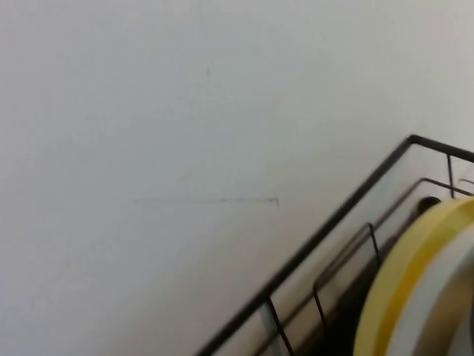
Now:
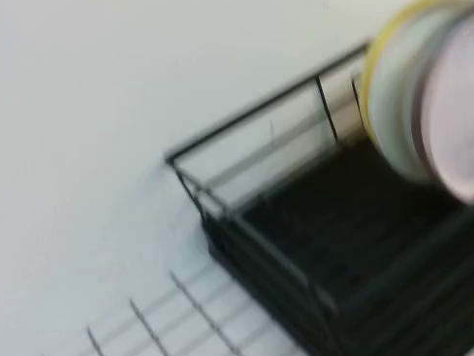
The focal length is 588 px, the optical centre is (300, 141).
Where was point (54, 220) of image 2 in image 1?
out of view
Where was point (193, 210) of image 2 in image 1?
out of view
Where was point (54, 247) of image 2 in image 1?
out of view
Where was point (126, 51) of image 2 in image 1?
out of view
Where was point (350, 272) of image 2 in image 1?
out of view
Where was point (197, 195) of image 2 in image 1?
out of view
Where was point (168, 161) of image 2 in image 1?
out of view
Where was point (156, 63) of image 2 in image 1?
out of view
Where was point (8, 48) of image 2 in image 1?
out of view
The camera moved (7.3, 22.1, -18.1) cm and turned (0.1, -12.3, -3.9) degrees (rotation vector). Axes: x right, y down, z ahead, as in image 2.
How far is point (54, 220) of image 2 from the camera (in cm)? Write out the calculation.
In image 1: out of view, so can't triangulate
Depth by eye ≈ 53.4 cm
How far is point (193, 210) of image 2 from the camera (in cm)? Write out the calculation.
In image 1: out of view, so can't triangulate
Depth by eye ≈ 61.0 cm
